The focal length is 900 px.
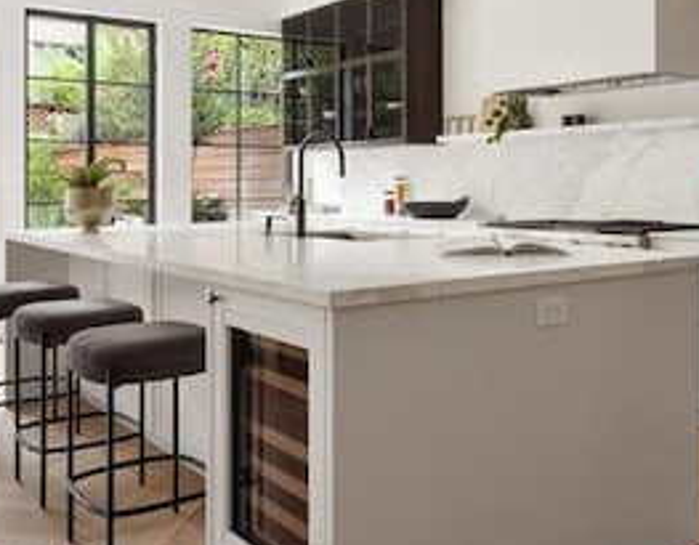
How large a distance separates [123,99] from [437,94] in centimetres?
239

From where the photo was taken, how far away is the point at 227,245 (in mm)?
3034

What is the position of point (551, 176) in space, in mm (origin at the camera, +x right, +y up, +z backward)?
(1201, 577, -5277)

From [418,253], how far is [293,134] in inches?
186

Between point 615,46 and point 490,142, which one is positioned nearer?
point 615,46

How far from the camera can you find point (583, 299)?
236 cm

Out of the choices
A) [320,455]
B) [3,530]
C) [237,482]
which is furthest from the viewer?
[3,530]

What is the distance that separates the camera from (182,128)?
694 centimetres

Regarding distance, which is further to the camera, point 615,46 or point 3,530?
point 615,46

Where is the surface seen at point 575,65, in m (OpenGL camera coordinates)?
(1.14, 1.05, -4.40)

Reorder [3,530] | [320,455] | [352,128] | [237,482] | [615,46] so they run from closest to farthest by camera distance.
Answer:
[320,455] → [237,482] → [3,530] → [615,46] → [352,128]

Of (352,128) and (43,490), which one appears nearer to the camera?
(43,490)

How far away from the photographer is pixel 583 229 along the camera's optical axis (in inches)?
178

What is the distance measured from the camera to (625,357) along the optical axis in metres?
2.47

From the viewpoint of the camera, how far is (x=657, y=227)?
14.2ft

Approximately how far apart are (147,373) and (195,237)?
0.86 m

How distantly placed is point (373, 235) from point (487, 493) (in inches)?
58.3

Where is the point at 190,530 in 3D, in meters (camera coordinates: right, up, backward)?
(-0.49, -0.78, -3.00)

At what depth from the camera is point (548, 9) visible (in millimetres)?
4523

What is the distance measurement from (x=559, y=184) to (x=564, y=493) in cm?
310

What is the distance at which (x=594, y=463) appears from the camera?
2.44 metres

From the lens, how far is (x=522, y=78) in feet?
15.5

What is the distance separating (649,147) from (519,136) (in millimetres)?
824
